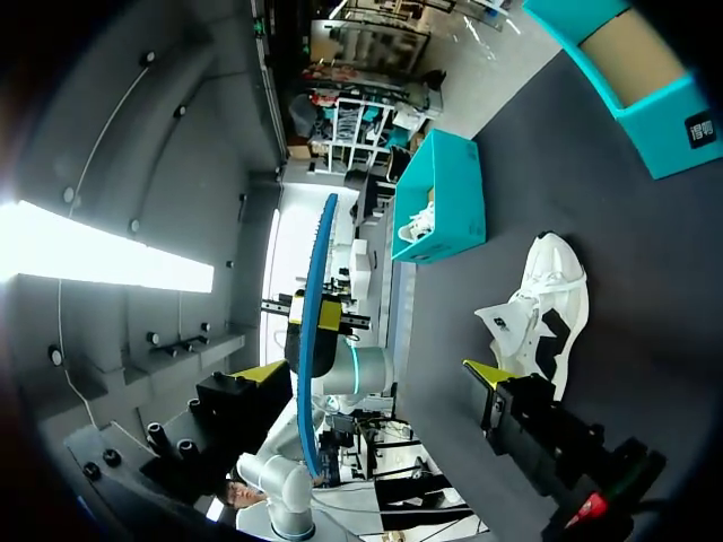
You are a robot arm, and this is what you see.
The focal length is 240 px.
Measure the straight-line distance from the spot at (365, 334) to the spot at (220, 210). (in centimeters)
About 357.3 cm

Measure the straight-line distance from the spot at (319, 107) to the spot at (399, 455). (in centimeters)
About 525.6 cm

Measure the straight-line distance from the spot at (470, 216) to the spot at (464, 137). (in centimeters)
About 213.0 cm

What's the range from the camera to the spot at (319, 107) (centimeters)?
About 273.6 cm

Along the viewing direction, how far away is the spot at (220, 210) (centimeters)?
About 354.7 cm

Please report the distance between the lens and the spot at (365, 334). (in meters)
About 2.098 m

